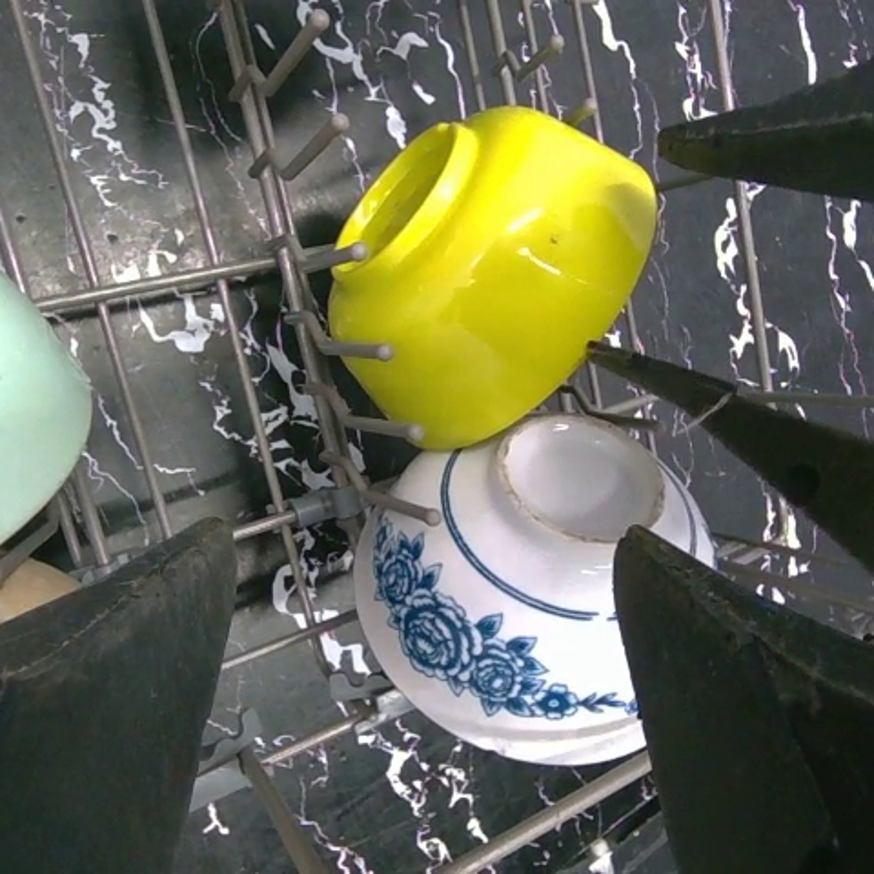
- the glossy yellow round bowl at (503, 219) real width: 0.10 m
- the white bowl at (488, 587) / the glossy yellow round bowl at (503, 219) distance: 0.10 m
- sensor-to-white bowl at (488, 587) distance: 0.21 m
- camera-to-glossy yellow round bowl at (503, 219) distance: 0.21 m
